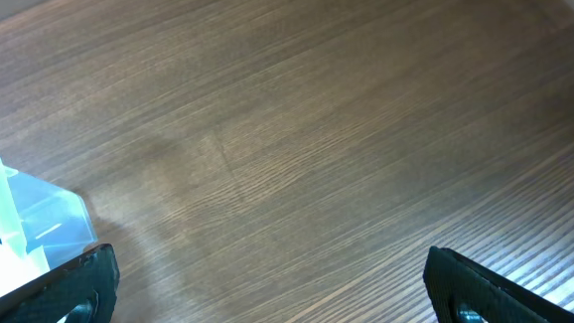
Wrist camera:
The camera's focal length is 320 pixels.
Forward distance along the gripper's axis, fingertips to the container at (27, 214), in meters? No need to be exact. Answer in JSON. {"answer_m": 0.15}
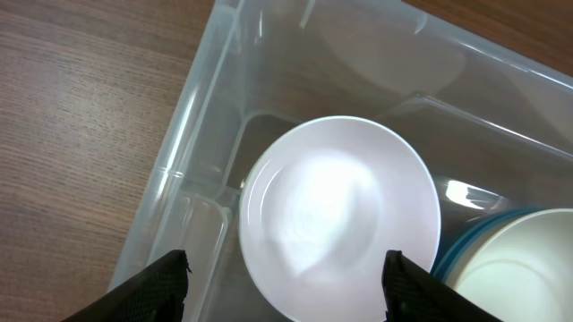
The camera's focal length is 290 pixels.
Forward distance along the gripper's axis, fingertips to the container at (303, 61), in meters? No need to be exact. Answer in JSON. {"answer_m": 0.19}
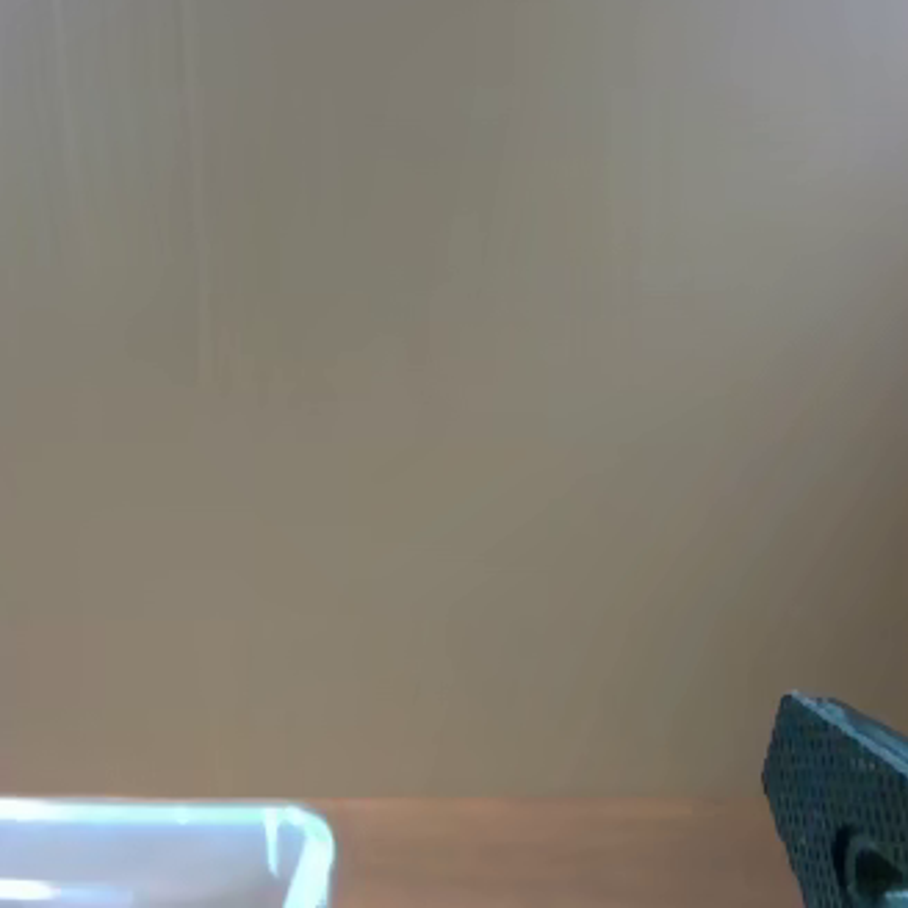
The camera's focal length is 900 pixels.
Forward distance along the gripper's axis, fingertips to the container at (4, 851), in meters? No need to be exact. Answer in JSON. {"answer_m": 0.22}
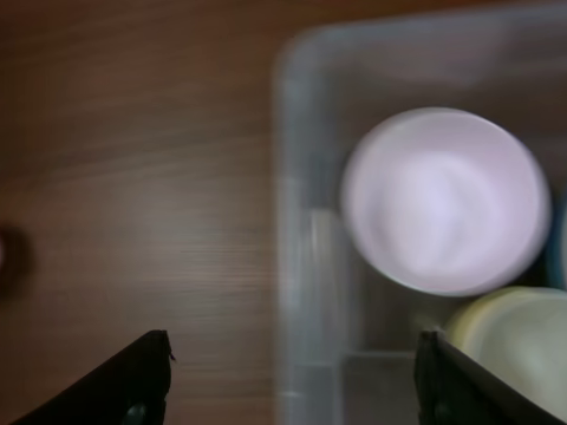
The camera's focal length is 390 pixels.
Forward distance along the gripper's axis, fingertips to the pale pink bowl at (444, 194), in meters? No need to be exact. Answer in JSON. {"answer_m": 0.19}
